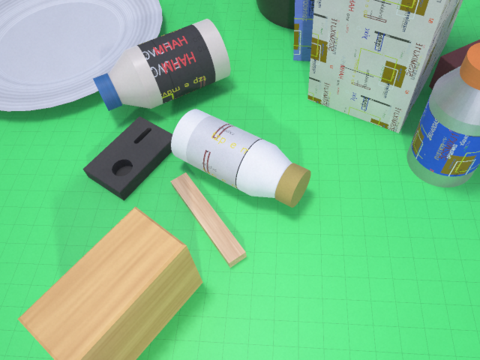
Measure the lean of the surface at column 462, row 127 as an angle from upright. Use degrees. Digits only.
0
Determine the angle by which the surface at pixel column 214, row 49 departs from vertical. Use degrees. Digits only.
40
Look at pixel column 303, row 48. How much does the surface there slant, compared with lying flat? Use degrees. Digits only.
90
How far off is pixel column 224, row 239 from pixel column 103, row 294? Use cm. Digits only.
9.8
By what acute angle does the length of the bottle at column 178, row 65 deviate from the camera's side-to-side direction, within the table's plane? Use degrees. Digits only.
28
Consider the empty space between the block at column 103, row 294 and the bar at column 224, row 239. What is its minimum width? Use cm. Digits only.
2.1
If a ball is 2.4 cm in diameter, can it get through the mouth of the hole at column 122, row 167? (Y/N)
N.
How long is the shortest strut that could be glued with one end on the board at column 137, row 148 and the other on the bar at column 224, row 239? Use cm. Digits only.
2.4
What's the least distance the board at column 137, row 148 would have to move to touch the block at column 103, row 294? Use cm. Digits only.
5.4
